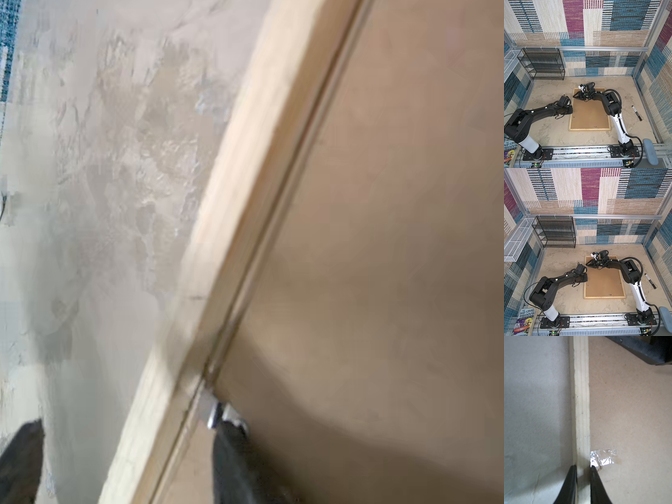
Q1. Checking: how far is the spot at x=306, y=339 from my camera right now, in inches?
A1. 3.8

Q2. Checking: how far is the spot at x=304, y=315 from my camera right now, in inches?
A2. 3.8

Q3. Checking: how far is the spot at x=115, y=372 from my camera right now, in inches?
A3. 6.9

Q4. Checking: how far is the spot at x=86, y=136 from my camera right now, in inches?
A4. 8.4

